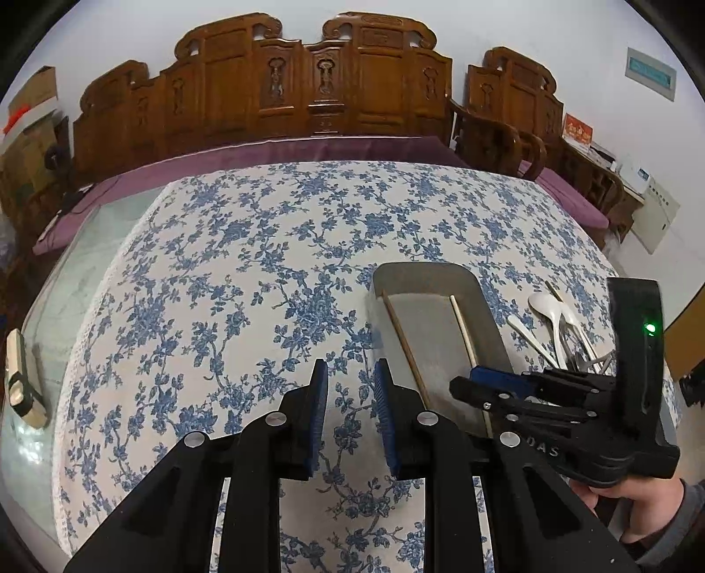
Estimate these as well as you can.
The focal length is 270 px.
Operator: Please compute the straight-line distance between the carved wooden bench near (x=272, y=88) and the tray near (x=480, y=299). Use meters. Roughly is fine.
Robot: 1.23 m
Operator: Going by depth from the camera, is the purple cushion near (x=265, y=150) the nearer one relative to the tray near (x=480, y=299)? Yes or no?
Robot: No
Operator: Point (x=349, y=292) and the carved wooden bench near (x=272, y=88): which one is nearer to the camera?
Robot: Point (x=349, y=292)
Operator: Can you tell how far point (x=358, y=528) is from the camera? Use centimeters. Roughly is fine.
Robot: 17 cm
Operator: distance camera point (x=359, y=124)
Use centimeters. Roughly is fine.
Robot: 105 cm
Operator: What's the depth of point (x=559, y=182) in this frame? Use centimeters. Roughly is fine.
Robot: 100 cm
